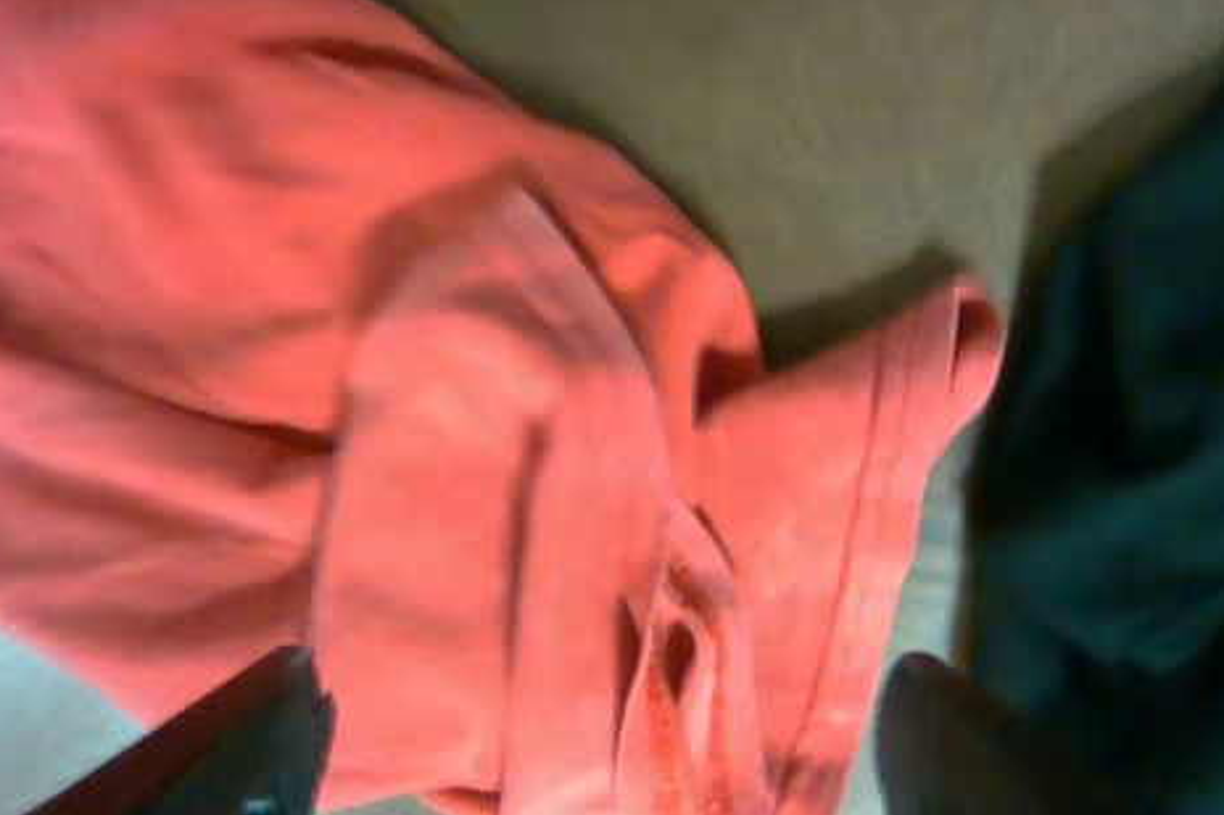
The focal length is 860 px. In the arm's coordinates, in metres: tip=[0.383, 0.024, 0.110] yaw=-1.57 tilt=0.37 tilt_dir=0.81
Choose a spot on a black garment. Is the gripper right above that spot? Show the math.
Black garment: pixel (1214, 505)
Going straight down, the gripper lands at: (721, 467)
Error right in the picture ≈ 0.096 m
Error up in the picture ≈ -0.001 m
Picture right, in the arm's axes = (cos(yaw), sin(yaw)) = (cos(-1.57), sin(-1.57)) = (0.001, -1.000)
Picture up, in the arm's axes = (-sin(yaw), cos(yaw)) = (1.000, 0.001)
Move = error right × picture right + error up × picture up = 0.096 × (0.001, -1.000) + (-0.001) × (1.000, 0.001) = (-0.001, -0.096) m
Target = tip + move = (0.383, 0.024) + (-0.001, -0.096) = (0.382, -0.072) m
Length of the move = √((-0.001)² + (-0.096)²) = 0.096 m
Lined up (within 0.02 m)? 0.096 ≥ 0.02, so no
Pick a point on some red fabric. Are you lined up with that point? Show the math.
Red fabric: pixel (265, 352)
Going straight down, the gripper lands at: (721, 467)
Error right in the picture ≈ -0.129 m
Error up in the picture ≈ 0.017 m
Picture right, in the arm's axes = (cos(yaw), sin(yaw)) = (cos(-1.57), sin(-1.57)) = (0.001, -1.000)
Picture up, in the arm's axes = (-sin(yaw), cos(yaw)) = (1.000, 0.001)
Move = error right × picture right + error up × picture up = -0.129 × (0.001, -1.000) + 0.017 × (1.000, 0.001) = (0.017, 0.129) m
Target = tip + move = (0.383, 0.024) + (0.017, 0.129) = (0.400, 0.153) m
Length of the move = √(0.017² + 0.129²) = 0.130 m
Lined up (within 0.02 m)? 0.130 ≥ 0.02, so no
